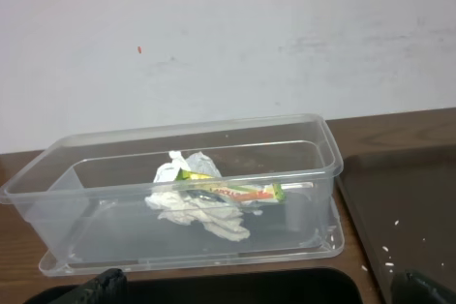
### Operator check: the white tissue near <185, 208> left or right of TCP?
Going by the photo, left.

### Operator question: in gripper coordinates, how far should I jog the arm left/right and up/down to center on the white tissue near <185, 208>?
Go 3in left and 3in down.

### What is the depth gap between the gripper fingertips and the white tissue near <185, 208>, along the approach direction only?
Something like 7in.

